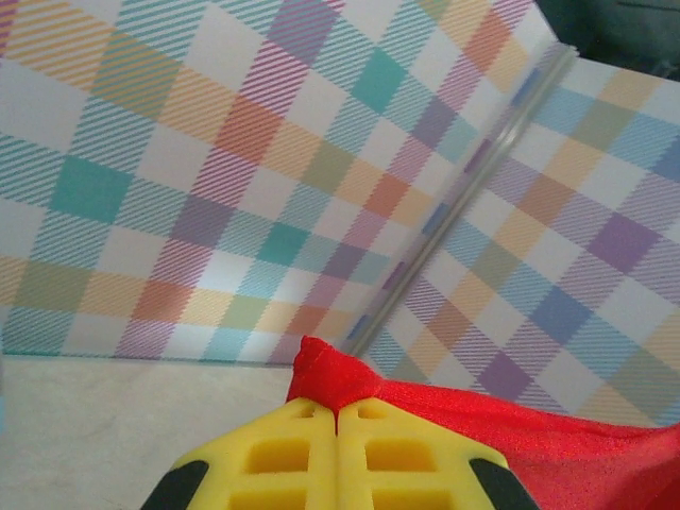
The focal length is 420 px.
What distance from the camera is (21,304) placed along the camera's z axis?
632mm

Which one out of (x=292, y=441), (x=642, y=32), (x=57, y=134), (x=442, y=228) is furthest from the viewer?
(x=642, y=32)

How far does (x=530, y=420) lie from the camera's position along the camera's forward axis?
161mm

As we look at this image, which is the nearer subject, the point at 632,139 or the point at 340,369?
the point at 340,369

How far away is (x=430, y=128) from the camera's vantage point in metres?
0.844

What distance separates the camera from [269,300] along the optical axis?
2.933ft

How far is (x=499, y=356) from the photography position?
883 millimetres

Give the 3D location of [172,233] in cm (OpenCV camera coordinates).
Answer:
(-26.8, -3.9, 69.3)

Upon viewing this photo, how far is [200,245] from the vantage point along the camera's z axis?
73.3cm

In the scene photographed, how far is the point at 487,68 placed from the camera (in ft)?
2.718

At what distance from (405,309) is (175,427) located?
0.609 m

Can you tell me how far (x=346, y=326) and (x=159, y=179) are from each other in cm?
63.0

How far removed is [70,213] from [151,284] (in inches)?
7.21

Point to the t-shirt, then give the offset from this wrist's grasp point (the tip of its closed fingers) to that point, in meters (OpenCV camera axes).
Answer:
[318, 376], offset (-0.004, -0.011, -0.008)

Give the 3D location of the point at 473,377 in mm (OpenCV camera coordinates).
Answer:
(307, 267, 915)

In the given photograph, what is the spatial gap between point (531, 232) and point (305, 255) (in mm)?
484

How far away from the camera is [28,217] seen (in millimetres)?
570

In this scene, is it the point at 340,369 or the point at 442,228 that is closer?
the point at 340,369
